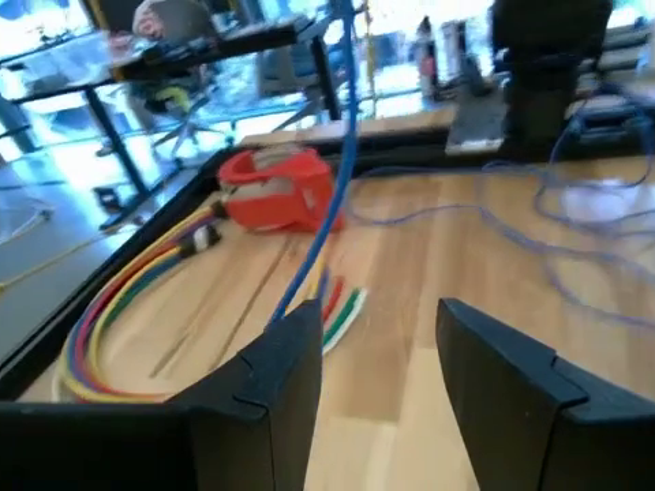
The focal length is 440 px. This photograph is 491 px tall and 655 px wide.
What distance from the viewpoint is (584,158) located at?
16.03 inches

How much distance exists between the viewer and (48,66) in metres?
2.35

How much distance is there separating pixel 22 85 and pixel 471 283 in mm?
2808

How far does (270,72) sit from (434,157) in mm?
3091

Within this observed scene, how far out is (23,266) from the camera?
2.65 metres

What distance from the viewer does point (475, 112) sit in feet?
1.59

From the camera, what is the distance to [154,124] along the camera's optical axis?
3.66 metres

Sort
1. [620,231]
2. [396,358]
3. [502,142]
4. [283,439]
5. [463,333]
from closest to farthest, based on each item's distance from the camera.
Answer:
[283,439], [463,333], [396,358], [620,231], [502,142]

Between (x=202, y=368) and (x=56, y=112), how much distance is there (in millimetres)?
4886

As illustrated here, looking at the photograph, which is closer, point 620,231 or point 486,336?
point 486,336

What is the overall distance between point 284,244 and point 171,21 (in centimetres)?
221.5

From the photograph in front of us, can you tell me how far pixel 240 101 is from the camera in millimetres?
3600

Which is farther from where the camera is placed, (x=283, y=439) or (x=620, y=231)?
(x=620, y=231)

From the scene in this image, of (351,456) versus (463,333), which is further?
(351,456)

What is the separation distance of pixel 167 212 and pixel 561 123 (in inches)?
16.27

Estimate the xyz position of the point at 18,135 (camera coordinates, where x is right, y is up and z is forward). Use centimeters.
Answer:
(-310.6, 110.4, 444.7)

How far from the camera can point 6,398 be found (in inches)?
12.49

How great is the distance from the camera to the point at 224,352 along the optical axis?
31.0 centimetres

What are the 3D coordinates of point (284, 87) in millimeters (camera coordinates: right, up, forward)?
(-315, 1161, 3268)

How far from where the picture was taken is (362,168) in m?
0.49

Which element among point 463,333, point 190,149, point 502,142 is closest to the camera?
point 463,333

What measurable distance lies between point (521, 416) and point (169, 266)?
40.4 centimetres

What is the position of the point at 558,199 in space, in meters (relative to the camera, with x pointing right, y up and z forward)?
(0.193, 0.038, 0.365)
